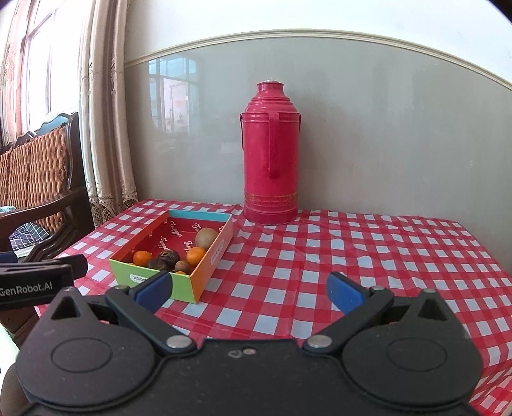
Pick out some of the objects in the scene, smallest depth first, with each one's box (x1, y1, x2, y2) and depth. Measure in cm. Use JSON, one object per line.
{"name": "dark brown fruit", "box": [174, 260, 192, 275], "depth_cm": 40.1}
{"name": "red checkered tablecloth", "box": [61, 200, 512, 416], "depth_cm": 40.3}
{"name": "dark brown fruit", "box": [146, 259, 169, 270], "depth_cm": 40.4}
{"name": "orange fruit", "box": [132, 251, 152, 267], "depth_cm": 40.5}
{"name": "orange fruit", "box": [186, 247, 206, 268], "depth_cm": 42.7}
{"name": "dark brown fruit", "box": [158, 250, 180, 270], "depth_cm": 43.1}
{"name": "round beige fruit", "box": [195, 228, 219, 251], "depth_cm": 46.6}
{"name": "red thermos flask", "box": [240, 81, 301, 225], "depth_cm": 48.3}
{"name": "colorful cardboard box", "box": [110, 210, 233, 303], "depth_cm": 57.4}
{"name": "beige curtain", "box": [79, 0, 138, 227], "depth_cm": 75.5}

